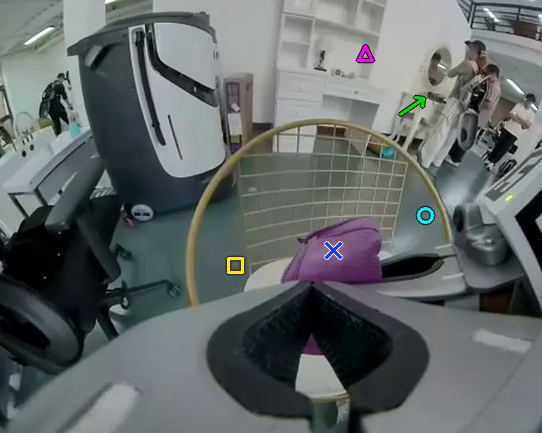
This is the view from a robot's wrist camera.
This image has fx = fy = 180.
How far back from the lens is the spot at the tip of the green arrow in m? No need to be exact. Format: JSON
{"estimate_m": 1.3}
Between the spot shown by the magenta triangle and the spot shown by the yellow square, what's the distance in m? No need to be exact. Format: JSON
{"estimate_m": 2.3}
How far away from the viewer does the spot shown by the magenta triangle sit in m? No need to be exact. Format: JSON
{"estimate_m": 1.3}
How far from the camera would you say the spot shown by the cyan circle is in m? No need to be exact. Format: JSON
{"estimate_m": 1.1}
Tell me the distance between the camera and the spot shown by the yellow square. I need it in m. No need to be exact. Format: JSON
{"estimate_m": 0.9}
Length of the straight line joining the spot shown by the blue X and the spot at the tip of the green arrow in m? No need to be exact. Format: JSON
{"estimate_m": 2.4}
